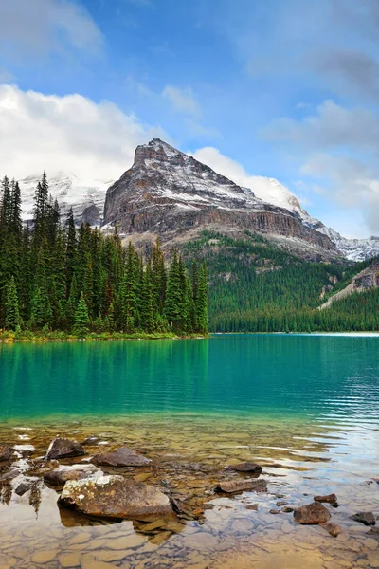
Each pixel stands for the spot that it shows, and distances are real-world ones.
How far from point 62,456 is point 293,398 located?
63.6ft

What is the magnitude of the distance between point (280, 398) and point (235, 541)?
2226 cm

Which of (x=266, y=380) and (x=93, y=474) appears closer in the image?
(x=93, y=474)

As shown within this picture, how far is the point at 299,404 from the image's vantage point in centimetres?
2820

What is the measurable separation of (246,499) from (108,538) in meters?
3.97

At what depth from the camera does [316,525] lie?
9.70 metres

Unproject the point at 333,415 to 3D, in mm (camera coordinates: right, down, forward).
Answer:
(8264, 7505, 24516)

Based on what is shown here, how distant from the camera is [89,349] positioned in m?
71.8

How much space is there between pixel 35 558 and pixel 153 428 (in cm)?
1293

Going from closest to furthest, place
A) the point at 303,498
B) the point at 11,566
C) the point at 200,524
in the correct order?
the point at 11,566 < the point at 200,524 < the point at 303,498

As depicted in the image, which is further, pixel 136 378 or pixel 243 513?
pixel 136 378

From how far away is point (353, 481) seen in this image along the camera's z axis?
12961mm

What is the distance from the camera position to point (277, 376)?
1758 inches

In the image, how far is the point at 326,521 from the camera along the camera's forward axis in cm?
993

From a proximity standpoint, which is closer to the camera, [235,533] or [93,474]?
[235,533]

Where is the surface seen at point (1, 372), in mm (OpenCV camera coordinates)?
(-18003, 8389, 41031)

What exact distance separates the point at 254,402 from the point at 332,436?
9751mm

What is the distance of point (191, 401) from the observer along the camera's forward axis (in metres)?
29.2

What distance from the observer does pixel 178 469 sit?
1400 centimetres

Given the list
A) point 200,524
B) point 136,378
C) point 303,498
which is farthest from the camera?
point 136,378

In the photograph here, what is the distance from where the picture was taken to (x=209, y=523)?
9.80 meters

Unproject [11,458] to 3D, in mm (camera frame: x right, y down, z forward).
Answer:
(-6181, 6049, 14914)

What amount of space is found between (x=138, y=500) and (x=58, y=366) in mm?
39125
